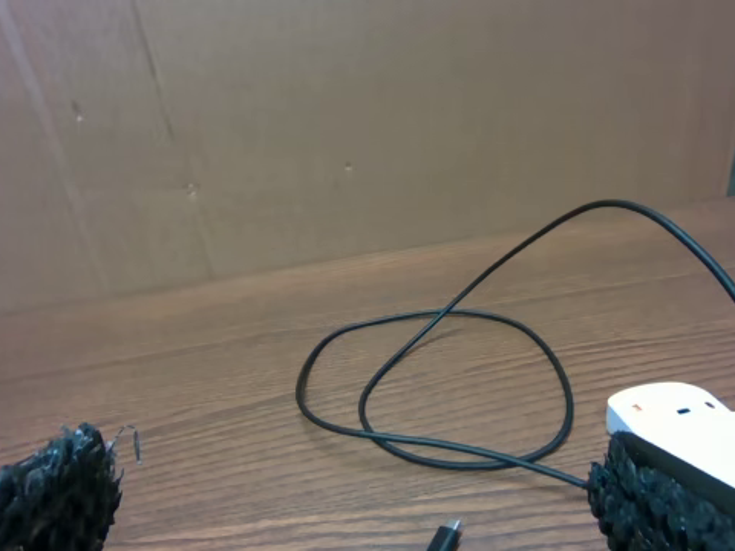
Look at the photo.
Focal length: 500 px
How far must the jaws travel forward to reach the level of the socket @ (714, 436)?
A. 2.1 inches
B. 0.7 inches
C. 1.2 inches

A

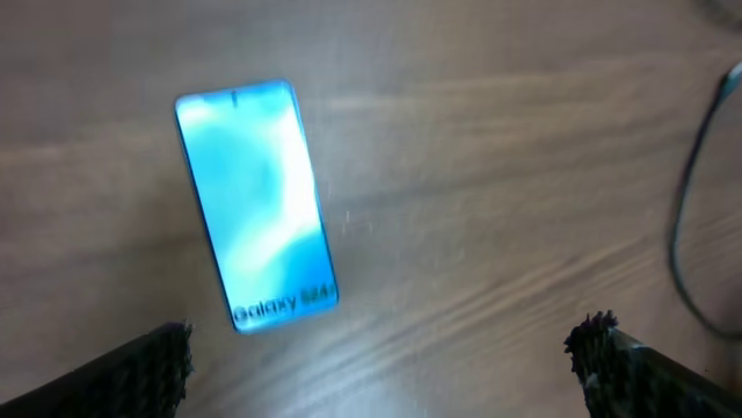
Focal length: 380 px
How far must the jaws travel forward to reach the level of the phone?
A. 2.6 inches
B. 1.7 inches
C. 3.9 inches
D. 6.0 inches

D

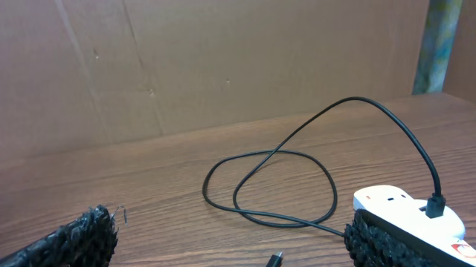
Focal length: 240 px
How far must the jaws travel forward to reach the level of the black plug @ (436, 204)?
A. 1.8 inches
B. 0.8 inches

A

